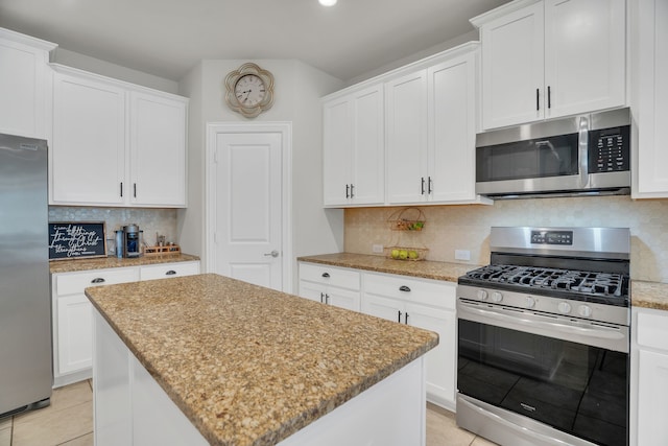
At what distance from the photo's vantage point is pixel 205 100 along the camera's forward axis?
122 inches

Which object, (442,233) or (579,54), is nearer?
(579,54)

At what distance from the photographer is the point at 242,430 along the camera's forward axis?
52cm

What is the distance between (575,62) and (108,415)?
2889 mm

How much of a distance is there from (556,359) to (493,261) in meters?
0.83

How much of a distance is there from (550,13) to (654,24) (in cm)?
51

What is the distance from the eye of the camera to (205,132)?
3.10 m

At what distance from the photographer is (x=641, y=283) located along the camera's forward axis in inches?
72.9

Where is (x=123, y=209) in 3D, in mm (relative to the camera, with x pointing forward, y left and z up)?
(3277, 2099, 135)

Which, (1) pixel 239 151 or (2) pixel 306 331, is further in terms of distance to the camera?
(1) pixel 239 151

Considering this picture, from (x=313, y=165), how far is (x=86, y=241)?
2.22 metres

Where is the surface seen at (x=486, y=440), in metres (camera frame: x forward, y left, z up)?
(1.94, -0.90, -1.28)

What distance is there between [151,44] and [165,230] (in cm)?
178

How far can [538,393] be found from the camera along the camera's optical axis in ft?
5.71

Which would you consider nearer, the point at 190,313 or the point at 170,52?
the point at 190,313

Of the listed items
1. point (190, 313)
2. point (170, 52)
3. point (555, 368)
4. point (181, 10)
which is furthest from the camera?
point (170, 52)

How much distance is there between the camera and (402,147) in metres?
2.68

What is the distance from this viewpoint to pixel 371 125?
9.47ft

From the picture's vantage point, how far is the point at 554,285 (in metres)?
1.71

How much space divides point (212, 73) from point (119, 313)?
8.69ft

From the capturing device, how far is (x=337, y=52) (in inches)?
118

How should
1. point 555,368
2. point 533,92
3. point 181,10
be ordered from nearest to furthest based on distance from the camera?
1. point 555,368
2. point 533,92
3. point 181,10

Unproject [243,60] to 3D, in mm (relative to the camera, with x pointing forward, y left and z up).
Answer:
(3117, 857, 1546)
